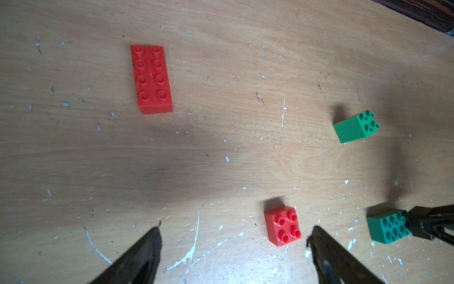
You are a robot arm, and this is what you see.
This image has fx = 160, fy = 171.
1. What gripper opening do I need for the green brick located at (x=360, y=126)?
3.2 cm.
